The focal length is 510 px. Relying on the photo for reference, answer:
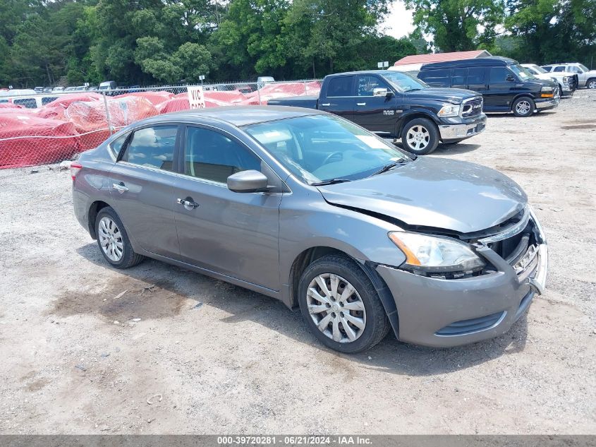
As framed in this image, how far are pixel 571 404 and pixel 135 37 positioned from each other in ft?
207

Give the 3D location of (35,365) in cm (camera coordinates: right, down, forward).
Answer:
(-202, 109, 393)

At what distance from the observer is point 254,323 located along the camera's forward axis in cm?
431

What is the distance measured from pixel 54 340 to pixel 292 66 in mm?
52178

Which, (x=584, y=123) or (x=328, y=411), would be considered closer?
(x=328, y=411)

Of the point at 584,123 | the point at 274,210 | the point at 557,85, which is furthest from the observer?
the point at 557,85

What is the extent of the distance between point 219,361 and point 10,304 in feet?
8.61

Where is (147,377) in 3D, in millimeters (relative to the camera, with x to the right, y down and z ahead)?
(-1080, 1100, 3658)

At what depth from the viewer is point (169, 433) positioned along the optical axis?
306cm

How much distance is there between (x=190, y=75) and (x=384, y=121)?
47219 mm

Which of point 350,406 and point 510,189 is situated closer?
point 350,406

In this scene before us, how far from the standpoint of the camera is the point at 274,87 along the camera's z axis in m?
20.3

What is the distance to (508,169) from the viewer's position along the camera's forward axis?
9.39 m

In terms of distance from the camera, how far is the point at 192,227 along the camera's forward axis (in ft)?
14.9

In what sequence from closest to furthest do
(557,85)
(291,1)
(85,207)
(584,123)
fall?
1. (85,207)
2. (584,123)
3. (557,85)
4. (291,1)

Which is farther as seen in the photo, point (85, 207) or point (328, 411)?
point (85, 207)

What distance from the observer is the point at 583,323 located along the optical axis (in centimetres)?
386

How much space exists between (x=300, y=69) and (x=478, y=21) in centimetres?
1756

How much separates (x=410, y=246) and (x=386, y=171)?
1.19 metres

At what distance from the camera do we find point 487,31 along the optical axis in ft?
152

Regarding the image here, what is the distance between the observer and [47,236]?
7211 mm

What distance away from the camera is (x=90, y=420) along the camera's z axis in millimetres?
3236

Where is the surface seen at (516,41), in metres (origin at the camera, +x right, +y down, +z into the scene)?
(20.63, -17.17, 48.25)
